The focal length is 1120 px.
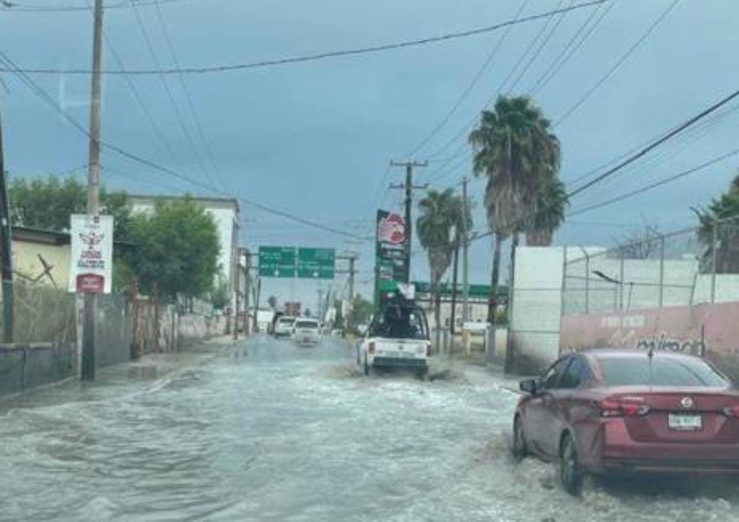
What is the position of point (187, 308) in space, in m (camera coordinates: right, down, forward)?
(-10.98, 2.89, 67.34)

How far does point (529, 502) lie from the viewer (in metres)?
10.7

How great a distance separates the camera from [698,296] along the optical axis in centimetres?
2514

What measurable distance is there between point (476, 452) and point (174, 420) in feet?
19.0

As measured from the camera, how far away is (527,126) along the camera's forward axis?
4792cm

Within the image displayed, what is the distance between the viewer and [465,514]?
10.1 meters

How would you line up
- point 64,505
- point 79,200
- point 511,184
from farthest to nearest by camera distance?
point 79,200 > point 511,184 > point 64,505

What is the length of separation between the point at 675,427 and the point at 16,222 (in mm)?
48456

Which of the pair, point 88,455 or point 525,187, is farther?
point 525,187

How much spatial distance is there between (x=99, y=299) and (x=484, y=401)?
1221 cm

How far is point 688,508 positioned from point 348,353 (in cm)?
4526

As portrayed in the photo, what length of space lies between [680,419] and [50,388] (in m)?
16.7

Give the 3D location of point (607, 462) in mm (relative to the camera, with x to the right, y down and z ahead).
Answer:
(2173, 1838, 10259)

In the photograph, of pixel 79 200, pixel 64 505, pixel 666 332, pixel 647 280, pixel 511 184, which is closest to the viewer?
pixel 64 505

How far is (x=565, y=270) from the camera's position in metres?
37.3

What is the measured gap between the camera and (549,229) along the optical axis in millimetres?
56613

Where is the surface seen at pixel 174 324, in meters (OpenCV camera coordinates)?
(-9.30, 3.05, 53.30)

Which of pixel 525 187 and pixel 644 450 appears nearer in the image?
pixel 644 450

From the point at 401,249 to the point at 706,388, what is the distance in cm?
4500

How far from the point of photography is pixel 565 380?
1213 centimetres

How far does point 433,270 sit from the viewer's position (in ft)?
256

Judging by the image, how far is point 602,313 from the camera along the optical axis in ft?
105

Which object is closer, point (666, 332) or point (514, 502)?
point (514, 502)
